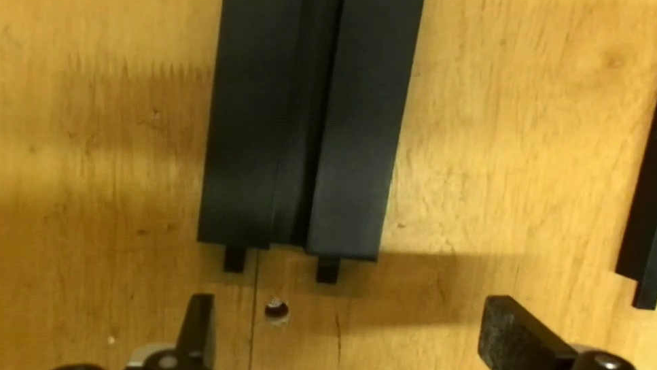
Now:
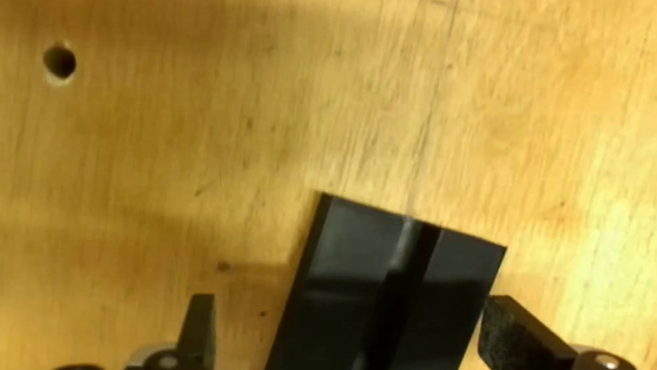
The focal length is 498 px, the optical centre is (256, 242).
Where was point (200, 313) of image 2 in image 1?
on the gripper
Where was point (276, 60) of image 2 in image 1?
out of view
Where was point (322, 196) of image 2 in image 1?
out of view
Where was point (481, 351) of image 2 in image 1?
on the gripper
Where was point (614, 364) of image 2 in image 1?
on the gripper
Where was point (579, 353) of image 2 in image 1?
on the gripper
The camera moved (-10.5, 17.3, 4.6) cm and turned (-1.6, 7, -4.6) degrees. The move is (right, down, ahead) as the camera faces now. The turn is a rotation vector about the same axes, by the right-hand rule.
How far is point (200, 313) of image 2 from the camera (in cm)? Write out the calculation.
Same point in image 1: it moves with the camera, so can't triangulate
Depth ~ 13.9 cm
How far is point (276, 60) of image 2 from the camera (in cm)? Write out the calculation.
Same point in image 1: out of view, so can't triangulate
Depth ~ 15.7 cm
